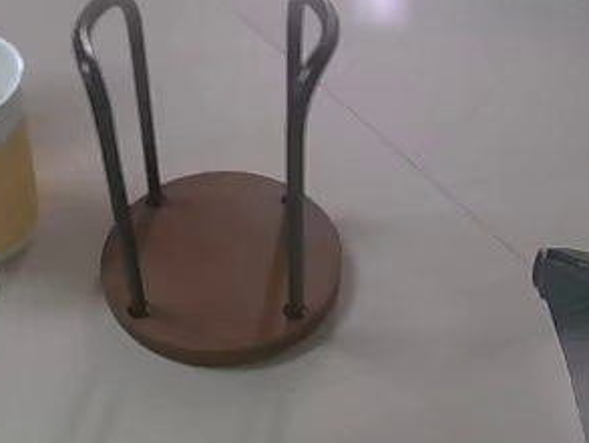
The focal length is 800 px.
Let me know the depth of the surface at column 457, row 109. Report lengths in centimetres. About 42.4cm.
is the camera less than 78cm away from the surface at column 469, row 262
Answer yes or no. Yes.
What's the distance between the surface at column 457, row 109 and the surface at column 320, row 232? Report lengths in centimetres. About 12.0cm.
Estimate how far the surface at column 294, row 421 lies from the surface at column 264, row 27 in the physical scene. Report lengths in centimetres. About 26.4cm.
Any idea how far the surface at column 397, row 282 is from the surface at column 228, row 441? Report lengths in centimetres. About 10.1cm.
